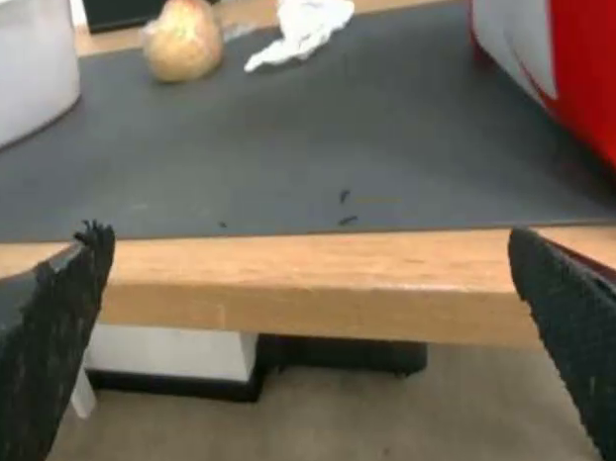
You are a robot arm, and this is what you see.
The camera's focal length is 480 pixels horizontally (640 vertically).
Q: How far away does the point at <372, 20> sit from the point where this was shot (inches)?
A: 22.1in.
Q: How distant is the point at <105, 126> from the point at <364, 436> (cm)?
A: 90.6cm.
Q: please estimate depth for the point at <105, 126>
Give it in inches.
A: 16.7in.
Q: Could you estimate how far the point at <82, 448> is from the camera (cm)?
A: 117.9cm.
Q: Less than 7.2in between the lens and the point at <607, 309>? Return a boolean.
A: True
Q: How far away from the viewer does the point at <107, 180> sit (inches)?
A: 13.6in.
